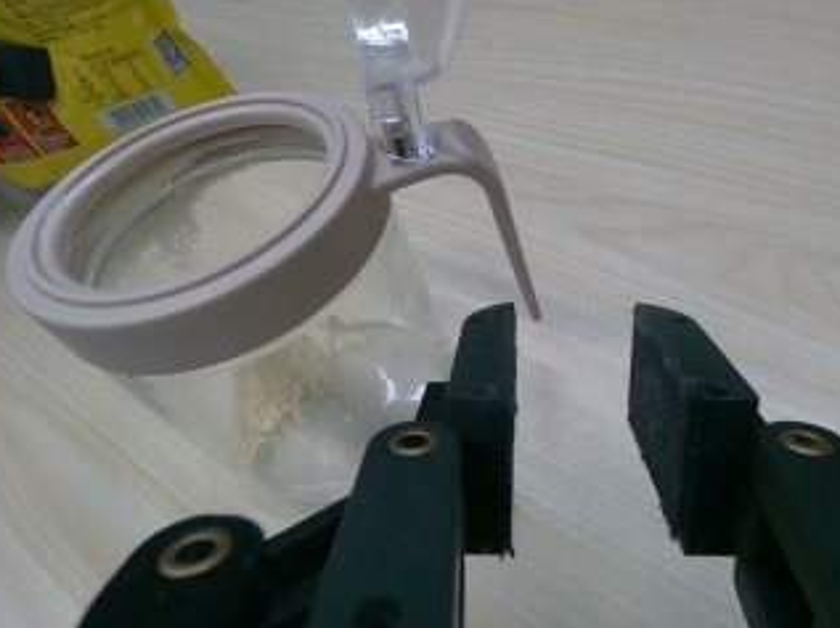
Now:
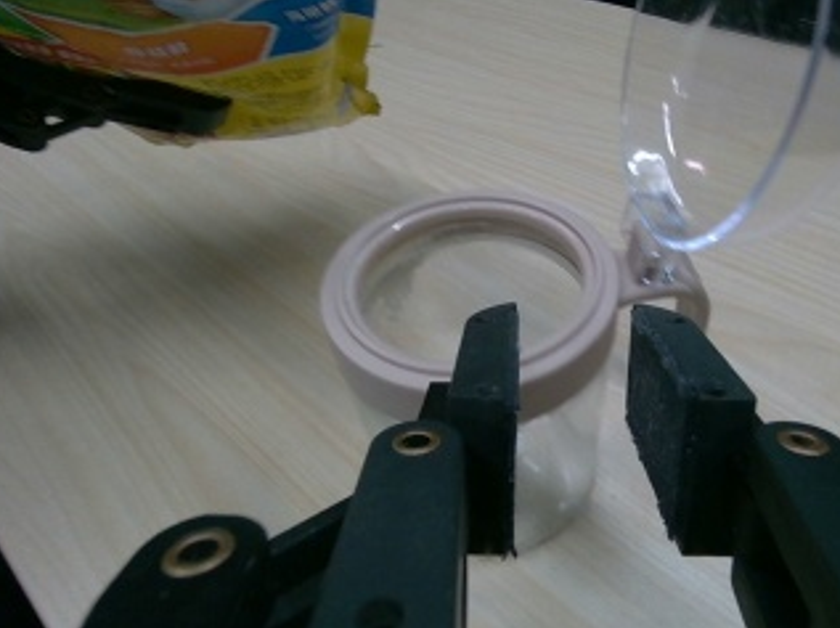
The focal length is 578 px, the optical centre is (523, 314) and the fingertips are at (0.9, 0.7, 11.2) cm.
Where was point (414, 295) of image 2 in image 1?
[204, 234]
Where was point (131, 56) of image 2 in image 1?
out of view
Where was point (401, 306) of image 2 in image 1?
[188, 249]
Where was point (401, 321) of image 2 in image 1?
[193, 267]
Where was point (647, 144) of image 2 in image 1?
[386, 10]
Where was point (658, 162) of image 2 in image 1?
[400, 31]
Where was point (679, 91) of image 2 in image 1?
out of view
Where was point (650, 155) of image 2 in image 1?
[393, 24]
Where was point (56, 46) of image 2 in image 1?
out of view
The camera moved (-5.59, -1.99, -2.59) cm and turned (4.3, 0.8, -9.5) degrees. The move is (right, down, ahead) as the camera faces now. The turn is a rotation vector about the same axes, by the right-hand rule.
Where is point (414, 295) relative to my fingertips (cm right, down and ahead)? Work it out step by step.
Match in image 1: (204, 234)
Lens distortion: small
With the camera's turn undone = (204, 234) rotated by (-4.3, -0.8, 9.5) degrees = (211, 225)
Disparity in x = 211 - 414 = -203 px
Pixels from centre = 211 - 523 = -312 px
Depth = (focal length * move right - pixels from centre * move ahead) / disparity = (578 * (-5.59) - (-312) * (-2.59)) / (-203) = (-3231.02 - 808.08) / (-203) = -4039.1 / (-203) = 19.9 cm
Right of the camera = (x - centre x) * depth / focal length = (414 - 523) * 19.9 / 578 = -3.8 cm
Down from the camera = (y - centre y) * depth / focal length = (295 - 314) * 19.9 / 578 = -0.7 cm
Offset = (right, down, depth) - fingertips = (-3.8, -0.7, 19.9) - (0.9, 0.7, 11.2) = (-4.7, -1.4, 8.7) cm
Between the fingers? no
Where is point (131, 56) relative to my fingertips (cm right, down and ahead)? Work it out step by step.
Match in image 1: out of view, so can't triangulate
Depth by eye ~ 18.7 cm
Right of the camera = (x - centre x) * depth / focal length = (131 - 523) * 18.7 / 578 = -12.7 cm
Down from the camera = (y - centre y) * depth / focal length = (56 - 314) * 18.7 / 578 = -8.3 cm
Offset = (right, down, depth) - fingertips = (-12.7, -8.3, 18.7) - (0.9, 0.7, 11.2) = (-13.6, -9.0, 7.5) cm
Between the fingers? no
